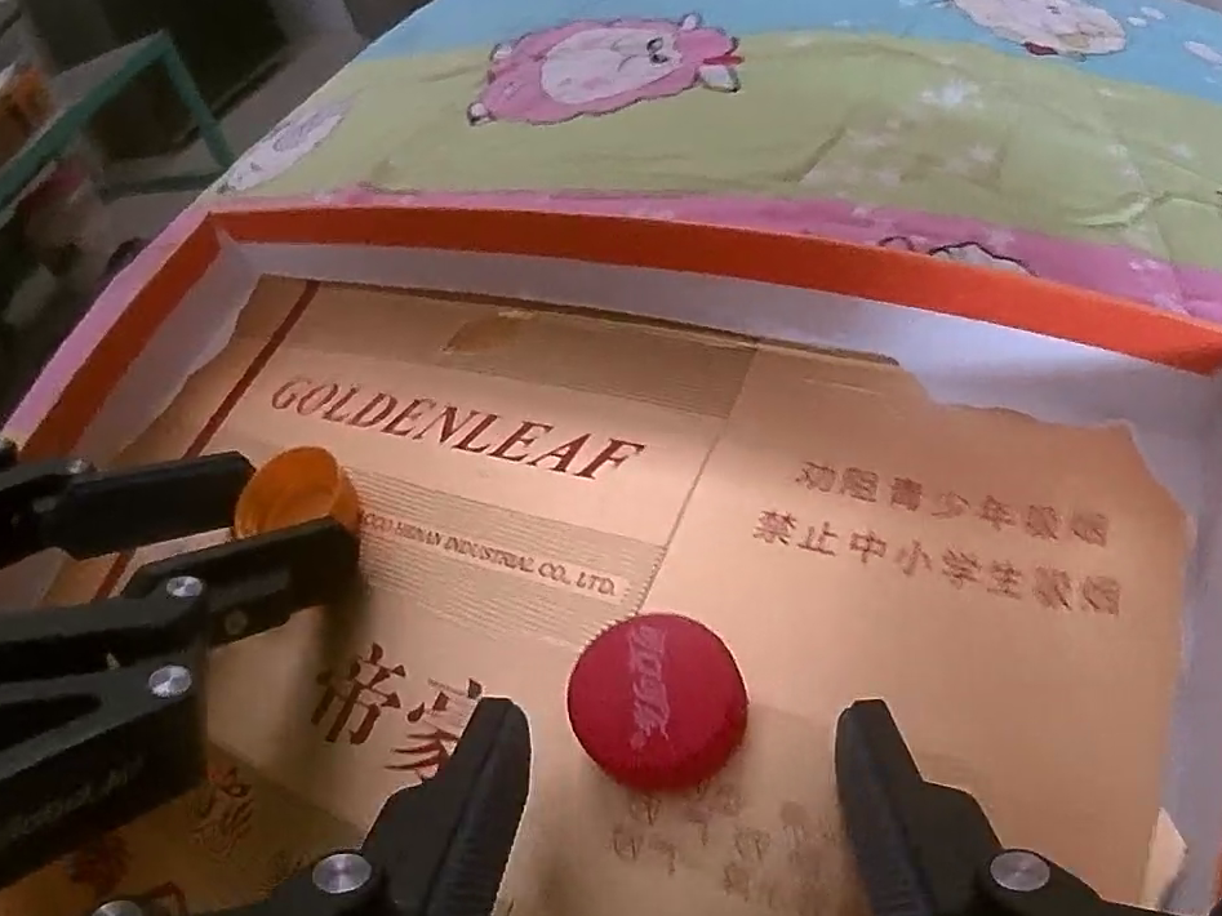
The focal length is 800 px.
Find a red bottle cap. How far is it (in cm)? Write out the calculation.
Location: (656, 697)
Endpoints: (568, 701), (747, 701)
Apparent span = 747 - 568 = 179 px
True span: about 3.0 cm
Depth = focal length * true span / apparent span = 800 * 3.0 / 179 = 13.4 cm
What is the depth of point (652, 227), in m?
0.170
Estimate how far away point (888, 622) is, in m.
0.142
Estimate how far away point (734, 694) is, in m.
0.127
